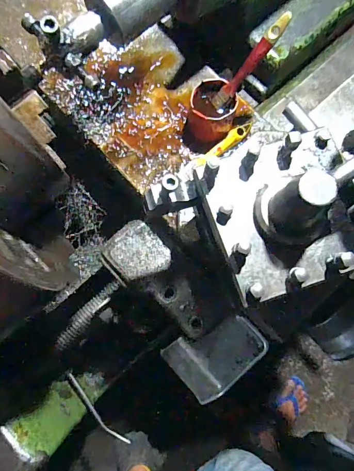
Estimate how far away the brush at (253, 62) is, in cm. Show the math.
Edges: (291, 13), (215, 106)
True size across the line of sight ~ 14.8 cm
Size in the image = sqrt((291 - 215)**2 + (106 - 13)**2) = 120 px
Focal length ~ 350 px
Depth = focal length * true size / size in the image = 350 * 14.8 / 120 = 43.2 cm
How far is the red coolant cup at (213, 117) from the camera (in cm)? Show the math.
Edges: (212, 78), (212, 143)
True size across the line of sight ~ 9.0 cm
Size in the image = 143 - 78 = 65 px
Depth = focal length * true size / size in the image = 350 * 9.0 / 65 = 48.5 cm
